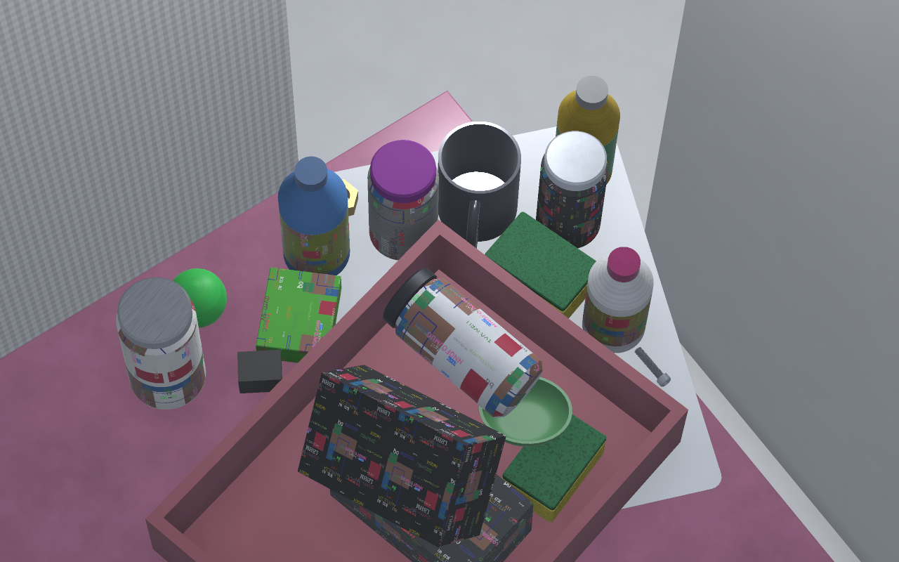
[request] Tell me the distance from the viewpoint to the spot at pixel (x=544, y=324). In cm, please. A rough figure will do. Tell me briefly.
[reply] Approximately 235 centimeters.
[request] At what distance from the camera does the spot at pixel (x=780, y=426) appear, in cm? A rough figure will do. Tell me briefly.
[reply] 318 centimeters, roughly.
[request] What's the camera depth reading for the bowl seen at (x=534, y=416), in cm? A rough figure will do. Tell me briefly.
[reply] It's 232 centimeters away.
[request] Which is farther away in this picture, the bolt seen at (x=653, y=367) or the spot at pixel (x=529, y=128)? Tell me briefly.
[reply] The spot at pixel (x=529, y=128) lies farther out.
[request] how far between the bolt seen at (x=653, y=367) and the block seen at (x=258, y=370)
In cm, please. A rough figure will do. Tell me briefly.
[reply] Around 37 centimeters.
[request] the camera and the block seen at (x=258, y=370) more than 100 centimeters apart? Return a boolean.
[reply] True
